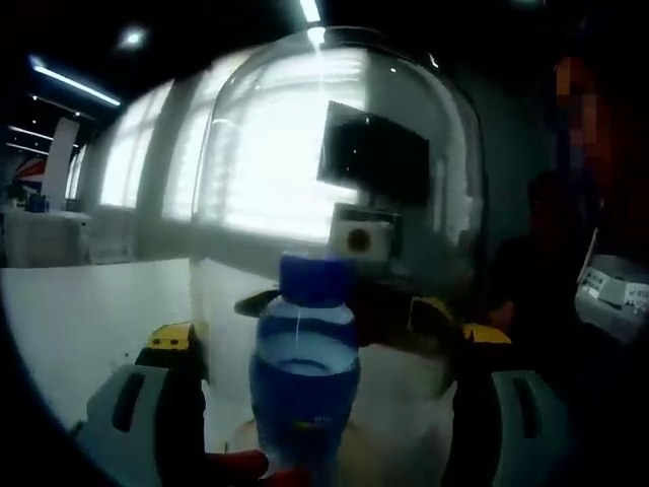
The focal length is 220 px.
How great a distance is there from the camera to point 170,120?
152.4 centimetres

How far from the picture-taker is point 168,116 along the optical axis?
1547 mm
